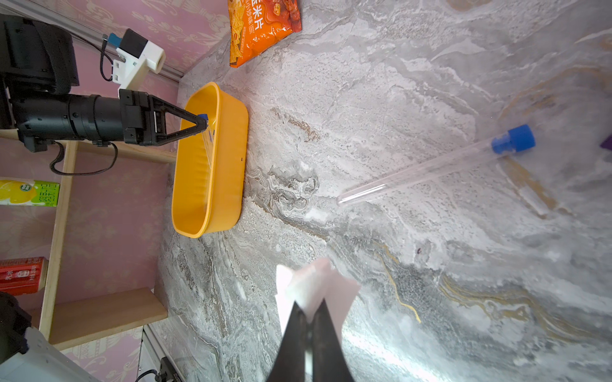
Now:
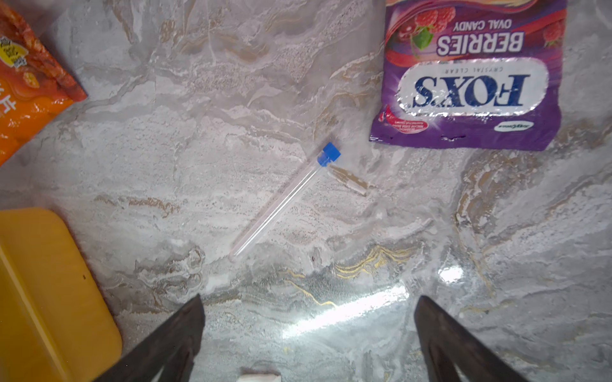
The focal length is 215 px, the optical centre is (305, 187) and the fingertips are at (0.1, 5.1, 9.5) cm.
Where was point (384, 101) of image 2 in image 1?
out of view
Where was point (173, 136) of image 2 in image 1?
[345, 75]
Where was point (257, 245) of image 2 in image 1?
[367, 203]
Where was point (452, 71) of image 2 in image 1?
out of view
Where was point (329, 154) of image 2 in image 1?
[516, 139]
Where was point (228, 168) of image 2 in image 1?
[377, 118]
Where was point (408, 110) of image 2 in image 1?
out of view
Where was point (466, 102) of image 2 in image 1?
out of view
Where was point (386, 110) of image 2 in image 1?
out of view
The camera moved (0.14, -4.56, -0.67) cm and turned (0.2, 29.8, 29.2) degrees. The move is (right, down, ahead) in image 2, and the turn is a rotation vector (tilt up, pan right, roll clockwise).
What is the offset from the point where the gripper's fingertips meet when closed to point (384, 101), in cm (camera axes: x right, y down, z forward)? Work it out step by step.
Same point in image 1: out of view, so can't triangulate
Estimated depth: about 16.8 cm
Right of the camera: about 6.1 cm
Down from the camera: about -6.3 cm
Offset = (right, down, depth) - fingertips = (6.1, -6.3, 16.8) - (0.1, 5.1, 9.5) = (6.0, -11.4, 7.3) cm
Between the fingers? no
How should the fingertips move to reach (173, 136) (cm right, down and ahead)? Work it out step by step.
Same point in image 1: (345, 75)
Lens distortion: small, but non-square pixels can throw off triangulation
Estimated depth: about 24.1 cm
Right of the camera: about -14.8 cm
Down from the camera: about -5.3 cm
Offset = (right, down, depth) - fingertips = (-14.8, -5.3, 24.1) - (0.1, 5.1, 9.5) = (-14.9, -10.4, 14.6) cm
Between the fingers? no
